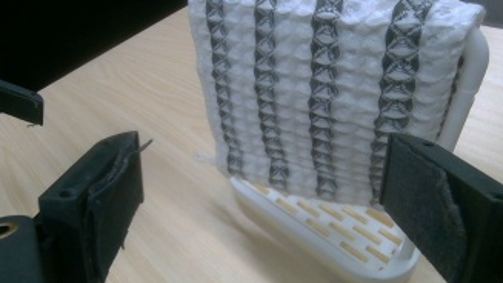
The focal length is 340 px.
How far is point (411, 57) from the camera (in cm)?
12.8
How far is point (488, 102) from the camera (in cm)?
33.8
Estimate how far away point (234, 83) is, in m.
0.203
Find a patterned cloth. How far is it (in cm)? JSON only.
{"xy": [329, 56], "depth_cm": 15.1}
